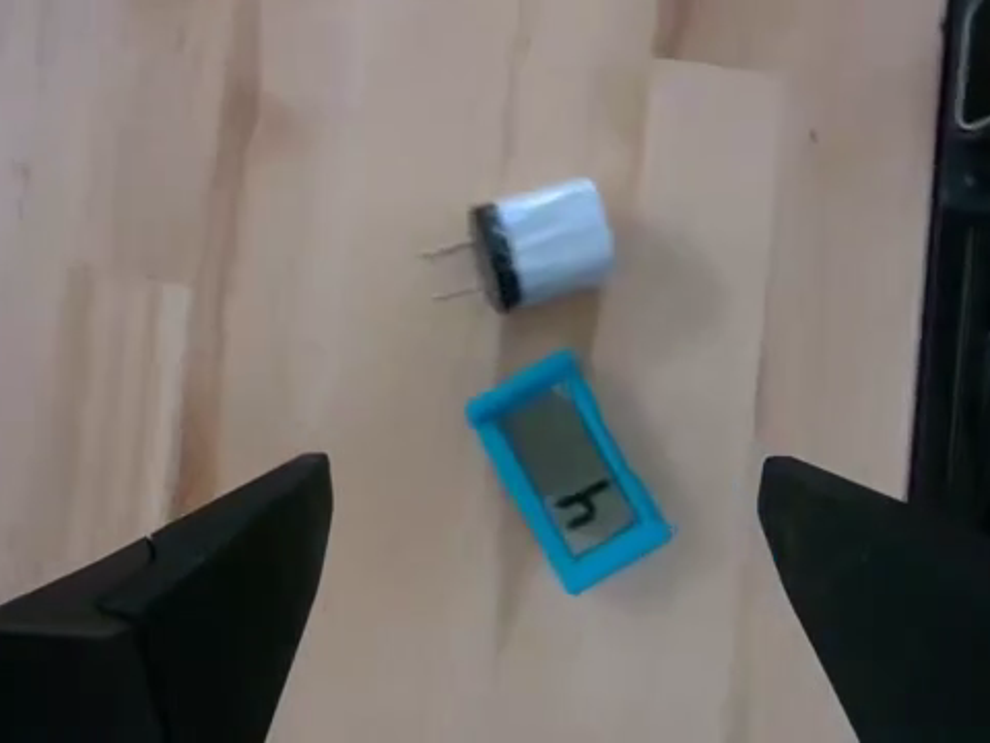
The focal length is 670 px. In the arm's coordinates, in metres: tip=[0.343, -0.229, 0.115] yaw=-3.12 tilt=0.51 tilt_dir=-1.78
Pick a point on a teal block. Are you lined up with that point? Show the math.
Teal block: pixel (570, 473)
Spot straight below the gripper: (476, 484)
Gap right in the picture ≈ 0.025 m
Gap up in the picture ≈ 0.003 m
Picture right, in the arm's axes = (cos(yaw), sin(yaw)) = (cos(-3.12), sin(-3.12)) = (-1.000, -0.022)
Picture up, in the arm's axes = (-sin(yaw), cos(yaw)) = (0.022, -1.000)
Move = gap right × picture right + gap up × picture up = 0.025 × (-1.000, -0.022) + 0.003 × (0.022, -1.000) = (-0.025, -0.004) m
Goal = tip + move = (0.343, -0.229) + (-0.025, -0.004) = (0.318, -0.233) m
Distance to move = √((-0.025)² + (-0.004)²) = 0.025 m
Lined up (within 0.02 m)? 0.025 ≥ 0.02, so no
